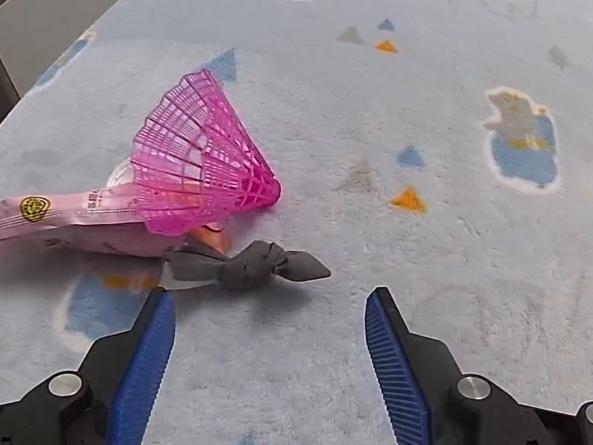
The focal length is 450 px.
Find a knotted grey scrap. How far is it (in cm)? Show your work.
Location: (200, 264)
Opposite edges: (170, 271), (318, 260)
Apparent size = sqrt((318 - 170)^2 + (271 - 260)^2) = 148 px
True size ≈ 6.1 cm
Depth = focal length * true size / apparent size = 450 * 6.1 / 148 = 18.5 cm
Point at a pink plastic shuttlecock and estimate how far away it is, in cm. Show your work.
Location: (196, 163)
Opposite edges: (155, 108), (221, 218)
Apparent size = sqrt((221 - 155)^2 + (218 - 108)^2) = 128 px
True size ≈ 5.6 cm
Depth = focal length * true size / apparent size = 450 * 5.6 / 128 = 19.7 cm
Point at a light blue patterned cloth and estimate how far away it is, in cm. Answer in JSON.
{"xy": [562, 189], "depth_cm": 22.0}
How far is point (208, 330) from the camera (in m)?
0.187
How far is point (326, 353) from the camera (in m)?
0.178
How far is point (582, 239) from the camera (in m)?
0.200
